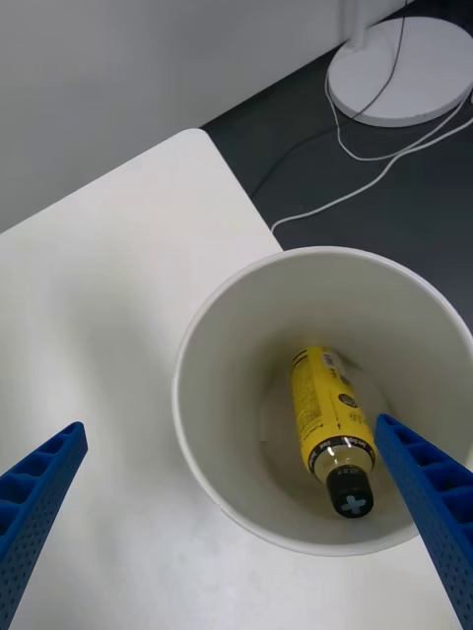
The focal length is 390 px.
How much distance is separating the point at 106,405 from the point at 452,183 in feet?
4.617

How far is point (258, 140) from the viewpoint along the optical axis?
1683 millimetres

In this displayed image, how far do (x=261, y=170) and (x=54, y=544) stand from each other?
58.37 inches

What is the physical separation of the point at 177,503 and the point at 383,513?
0.290m

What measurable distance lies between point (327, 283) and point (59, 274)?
1.646 ft

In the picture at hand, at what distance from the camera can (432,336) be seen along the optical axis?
0.284 m

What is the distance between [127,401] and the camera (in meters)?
0.543

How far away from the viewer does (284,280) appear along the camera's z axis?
329 millimetres

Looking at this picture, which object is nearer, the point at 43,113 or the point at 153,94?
the point at 43,113

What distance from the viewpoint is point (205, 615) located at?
42.5 cm

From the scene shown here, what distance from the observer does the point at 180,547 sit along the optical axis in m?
0.456

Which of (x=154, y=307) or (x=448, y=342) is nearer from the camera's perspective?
(x=448, y=342)

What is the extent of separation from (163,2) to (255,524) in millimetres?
1580

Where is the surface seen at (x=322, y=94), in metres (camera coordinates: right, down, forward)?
(0.401, -0.992, 1.696)

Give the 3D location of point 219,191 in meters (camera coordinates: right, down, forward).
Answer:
(-0.021, -0.211, 0.645)

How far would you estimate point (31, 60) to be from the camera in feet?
4.005

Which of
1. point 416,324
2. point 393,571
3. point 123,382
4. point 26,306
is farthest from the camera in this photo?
point 26,306

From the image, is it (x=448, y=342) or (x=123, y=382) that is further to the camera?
(x=123, y=382)

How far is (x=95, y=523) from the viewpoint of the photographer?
19.28 inches

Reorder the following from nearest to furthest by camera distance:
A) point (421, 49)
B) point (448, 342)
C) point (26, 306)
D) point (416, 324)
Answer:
point (448, 342) → point (416, 324) → point (26, 306) → point (421, 49)

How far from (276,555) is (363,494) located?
0.706 ft

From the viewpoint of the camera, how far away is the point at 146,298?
0.599 metres

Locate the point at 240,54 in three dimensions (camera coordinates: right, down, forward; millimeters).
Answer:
(36, -1070, 1553)
